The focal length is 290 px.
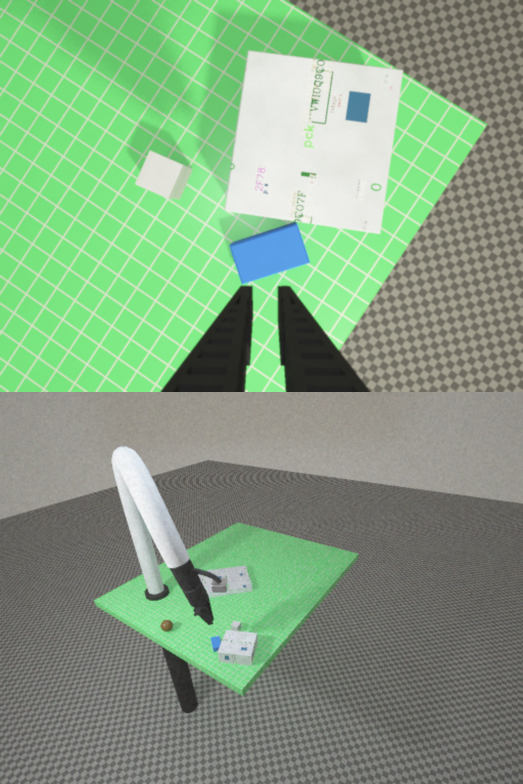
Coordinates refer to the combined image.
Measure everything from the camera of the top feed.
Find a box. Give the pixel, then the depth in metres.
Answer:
(314, 141), 0.171 metres

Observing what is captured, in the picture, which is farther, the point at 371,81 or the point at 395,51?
the point at 395,51

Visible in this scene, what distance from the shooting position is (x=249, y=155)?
172 millimetres

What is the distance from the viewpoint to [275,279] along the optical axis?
21.2cm

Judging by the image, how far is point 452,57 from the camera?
935 mm

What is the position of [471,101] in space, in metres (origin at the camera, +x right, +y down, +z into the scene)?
(0.671, -0.301, 0.930)

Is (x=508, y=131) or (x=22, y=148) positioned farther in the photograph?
(x=508, y=131)

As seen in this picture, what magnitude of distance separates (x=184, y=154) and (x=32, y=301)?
159 mm

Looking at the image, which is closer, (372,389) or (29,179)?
(29,179)

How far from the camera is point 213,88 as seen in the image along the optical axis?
8.51 inches

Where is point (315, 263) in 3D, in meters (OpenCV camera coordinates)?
(0.039, 0.049, 0.211)

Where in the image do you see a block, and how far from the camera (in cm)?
[269, 252], 19.5 cm

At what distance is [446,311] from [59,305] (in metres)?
1.054

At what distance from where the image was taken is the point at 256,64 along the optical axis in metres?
0.173

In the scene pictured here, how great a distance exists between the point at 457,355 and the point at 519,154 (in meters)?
0.663

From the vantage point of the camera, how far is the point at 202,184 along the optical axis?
215 mm

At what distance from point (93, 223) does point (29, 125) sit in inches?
3.54

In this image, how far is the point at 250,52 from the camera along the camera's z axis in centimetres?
17.3

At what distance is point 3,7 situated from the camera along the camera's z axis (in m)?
0.224

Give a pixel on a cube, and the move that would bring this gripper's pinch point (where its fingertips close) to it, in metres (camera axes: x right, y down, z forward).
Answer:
[163, 176], offset (-0.066, -0.056, 0.074)
